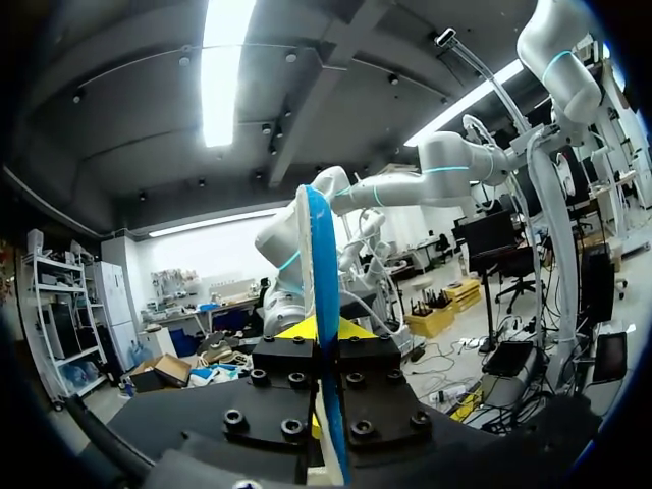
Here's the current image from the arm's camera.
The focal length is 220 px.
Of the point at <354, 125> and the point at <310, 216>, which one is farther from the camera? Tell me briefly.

The point at <354, 125> sits farther back.

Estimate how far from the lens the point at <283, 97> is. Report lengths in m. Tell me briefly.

About 2.51m from the camera.

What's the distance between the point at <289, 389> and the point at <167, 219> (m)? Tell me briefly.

Roughly 4.93m.

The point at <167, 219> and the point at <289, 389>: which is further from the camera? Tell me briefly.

Probably the point at <167, 219>.

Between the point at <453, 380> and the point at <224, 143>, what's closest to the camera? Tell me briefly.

That's the point at <453, 380>.

